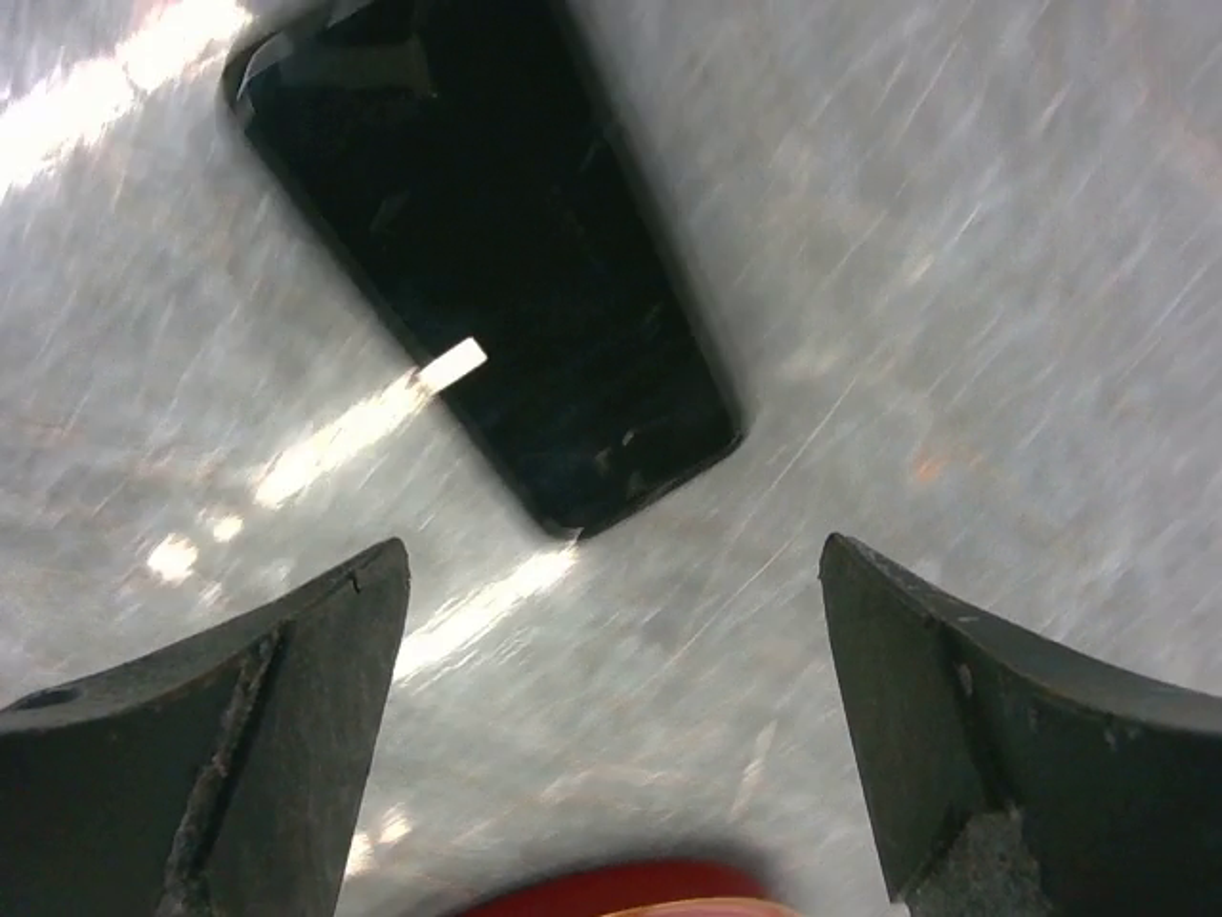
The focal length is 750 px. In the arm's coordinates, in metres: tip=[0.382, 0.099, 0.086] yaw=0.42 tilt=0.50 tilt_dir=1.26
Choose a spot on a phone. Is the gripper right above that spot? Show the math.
Phone: at (443, 134)
Going straight down, the gripper lands at: (531, 413)
Offset right in the picture ≈ -0.015 m
Offset up in the picture ≈ 0.071 m
Picture right, in the arm's axes = (cos(yaw), sin(yaw)) = (cos(0.42), sin(0.42)) = (0.913, 0.408)
Picture up, in the arm's axes = (-sin(yaw), cos(yaw)) = (-0.408, 0.913)
Move = offset right × picture right + offset up × picture up = -0.015 × (0.913, 0.408) + 0.071 × (-0.408, 0.913) = (-0.043, 0.059) m
Target = tip + move = (0.382, 0.099) + (-0.043, 0.059) = (0.339, 0.158) m
Length of the move = √((-0.043)² + 0.059²) = 0.073 m
Lined up (within 0.02 m)? 0.073 ≥ 0.02, so no
